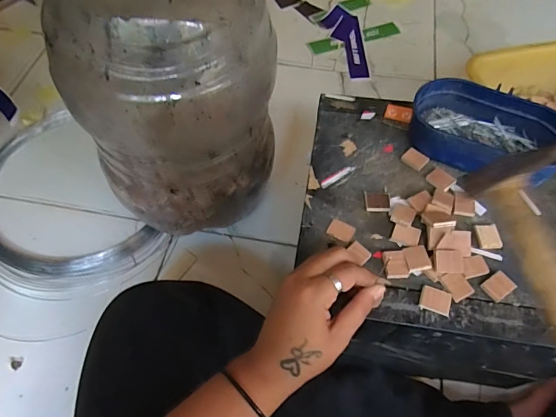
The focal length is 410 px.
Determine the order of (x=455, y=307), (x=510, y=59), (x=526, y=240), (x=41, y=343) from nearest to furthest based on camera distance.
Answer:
1. (x=526, y=240)
2. (x=455, y=307)
3. (x=41, y=343)
4. (x=510, y=59)

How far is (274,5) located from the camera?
0.923 m

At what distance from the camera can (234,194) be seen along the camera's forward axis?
1.780 ft

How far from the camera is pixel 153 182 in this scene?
1.575ft

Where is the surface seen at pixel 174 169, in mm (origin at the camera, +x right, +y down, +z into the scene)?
(-117, -44, 460)

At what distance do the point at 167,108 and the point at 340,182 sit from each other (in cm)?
18.7

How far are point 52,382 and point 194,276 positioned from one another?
220 mm

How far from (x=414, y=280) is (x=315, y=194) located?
0.128 m

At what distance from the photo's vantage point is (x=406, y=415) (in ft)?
1.413

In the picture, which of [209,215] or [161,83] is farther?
[209,215]

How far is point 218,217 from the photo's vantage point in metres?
0.558

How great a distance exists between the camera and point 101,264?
58.2 cm

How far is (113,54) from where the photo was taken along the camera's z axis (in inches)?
13.74

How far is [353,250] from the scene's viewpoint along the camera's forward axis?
0.377m

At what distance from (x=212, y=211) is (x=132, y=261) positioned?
0.514 ft

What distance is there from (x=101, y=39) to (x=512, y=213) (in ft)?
1.126

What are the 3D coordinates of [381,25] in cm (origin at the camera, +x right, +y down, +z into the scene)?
(22.5, -39.9, 88.3)

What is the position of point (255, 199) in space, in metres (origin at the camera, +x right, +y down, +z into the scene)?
(-0.032, -0.013, 0.580)

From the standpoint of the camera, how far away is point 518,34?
0.850 m

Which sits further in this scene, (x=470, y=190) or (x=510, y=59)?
(x=510, y=59)

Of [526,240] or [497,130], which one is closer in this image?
[526,240]

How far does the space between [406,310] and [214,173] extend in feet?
0.868

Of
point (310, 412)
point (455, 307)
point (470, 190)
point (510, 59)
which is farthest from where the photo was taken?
point (510, 59)
